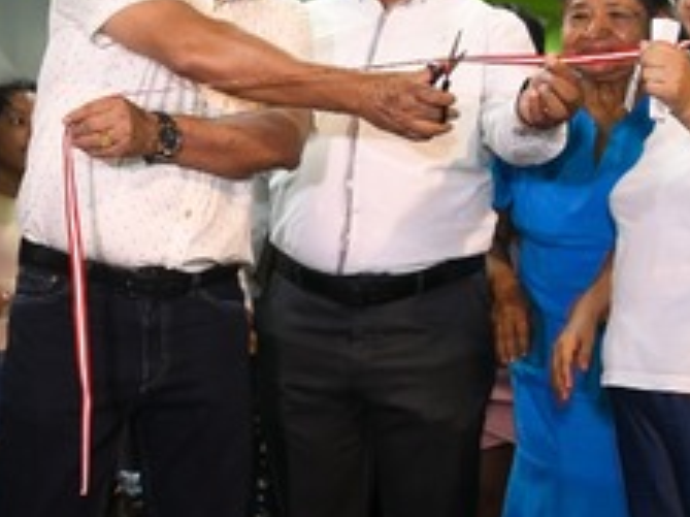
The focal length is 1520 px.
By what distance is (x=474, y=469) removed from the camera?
2.80 metres

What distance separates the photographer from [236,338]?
256cm

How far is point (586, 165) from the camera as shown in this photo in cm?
311

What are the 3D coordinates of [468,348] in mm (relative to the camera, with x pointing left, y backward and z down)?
(-217, -2779, 162)

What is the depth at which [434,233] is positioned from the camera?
2.78m

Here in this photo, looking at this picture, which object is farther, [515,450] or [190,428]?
[515,450]

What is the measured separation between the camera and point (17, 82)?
4379mm

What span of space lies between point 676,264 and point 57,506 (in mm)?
1050

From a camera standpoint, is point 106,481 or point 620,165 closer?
point 106,481

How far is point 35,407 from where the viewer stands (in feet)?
8.06

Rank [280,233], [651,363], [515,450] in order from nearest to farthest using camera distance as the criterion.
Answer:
[651,363], [280,233], [515,450]

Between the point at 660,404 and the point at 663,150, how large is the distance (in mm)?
404

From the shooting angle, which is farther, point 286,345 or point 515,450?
point 515,450

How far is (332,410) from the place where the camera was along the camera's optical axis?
2.77 m

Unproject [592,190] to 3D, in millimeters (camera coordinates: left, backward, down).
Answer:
(-477, -3092, -132)

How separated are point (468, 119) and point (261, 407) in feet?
2.14

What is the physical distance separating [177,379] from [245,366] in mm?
130

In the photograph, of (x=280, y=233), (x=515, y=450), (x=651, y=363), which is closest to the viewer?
(x=651, y=363)

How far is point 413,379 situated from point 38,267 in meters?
0.70

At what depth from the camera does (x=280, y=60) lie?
2.41 metres

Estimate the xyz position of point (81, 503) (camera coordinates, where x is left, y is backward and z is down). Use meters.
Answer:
(0.43, -2.47, 0.41)

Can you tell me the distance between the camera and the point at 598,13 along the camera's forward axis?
2.94 metres

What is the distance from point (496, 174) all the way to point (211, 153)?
0.95 meters
